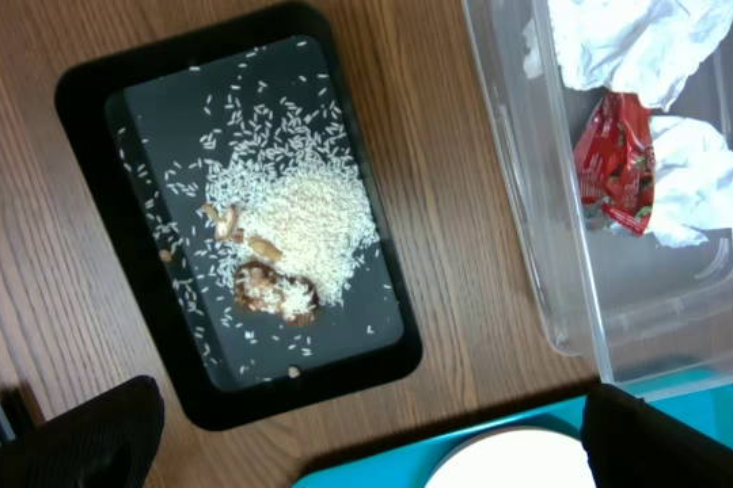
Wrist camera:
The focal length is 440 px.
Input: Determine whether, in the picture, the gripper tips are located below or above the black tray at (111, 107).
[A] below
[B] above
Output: [A]
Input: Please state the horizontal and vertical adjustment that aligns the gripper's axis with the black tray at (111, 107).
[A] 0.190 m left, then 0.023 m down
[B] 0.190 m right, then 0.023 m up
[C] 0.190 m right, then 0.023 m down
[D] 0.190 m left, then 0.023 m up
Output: [D]
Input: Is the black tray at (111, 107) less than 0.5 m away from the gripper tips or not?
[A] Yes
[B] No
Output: [A]
